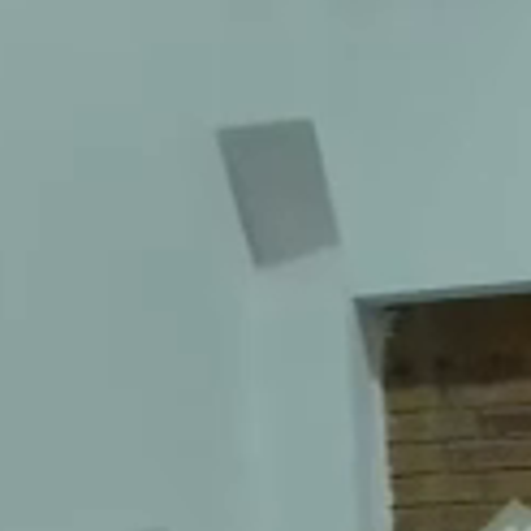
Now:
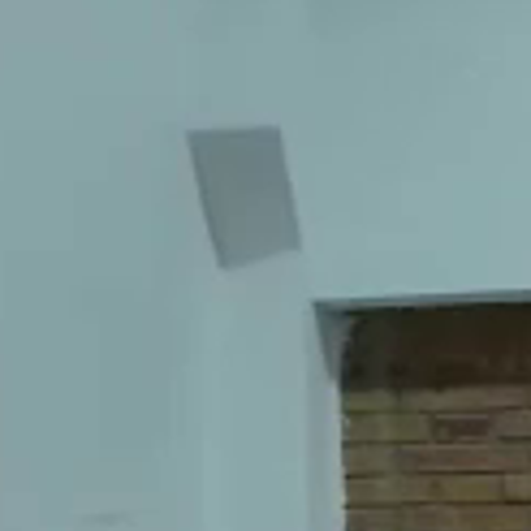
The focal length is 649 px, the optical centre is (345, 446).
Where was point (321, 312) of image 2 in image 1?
[362, 309]
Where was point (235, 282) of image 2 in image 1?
[272, 282]
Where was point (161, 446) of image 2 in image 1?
[204, 456]
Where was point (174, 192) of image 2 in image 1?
[205, 193]
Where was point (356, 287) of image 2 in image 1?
[396, 281]
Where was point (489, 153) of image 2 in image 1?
[528, 137]
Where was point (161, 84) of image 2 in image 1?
[187, 82]
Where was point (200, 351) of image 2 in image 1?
[239, 356]
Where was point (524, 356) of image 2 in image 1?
out of view
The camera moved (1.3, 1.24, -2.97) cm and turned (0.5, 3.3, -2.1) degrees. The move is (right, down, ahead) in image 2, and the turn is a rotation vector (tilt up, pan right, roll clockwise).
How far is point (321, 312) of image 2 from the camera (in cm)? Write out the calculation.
In image 1: (362, 309)
Lens distortion: small
Without the rotation = (362, 309) rotated by (-0.5, -3.3, 2.1) degrees = (330, 315)
Parallax in x = 330 − 321 = 9 px, too small to triangulate
Estimated depth ≈ 109.3 cm
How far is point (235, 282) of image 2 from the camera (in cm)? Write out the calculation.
In image 1: (272, 282)
Lens distortion: small
Without the rotation = (272, 282) rotated by (-0.5, -3.3, 2.1) degrees = (240, 283)
Parallax in x = 240 − 235 = 5 px, too small to triangulate
Estimated depth ≈ 101.0 cm
